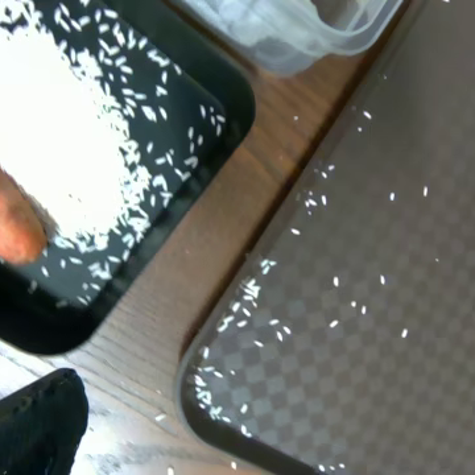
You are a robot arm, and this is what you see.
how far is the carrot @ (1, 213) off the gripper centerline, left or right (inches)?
5.7in left
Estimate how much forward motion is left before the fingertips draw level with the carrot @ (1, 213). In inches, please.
5.2in
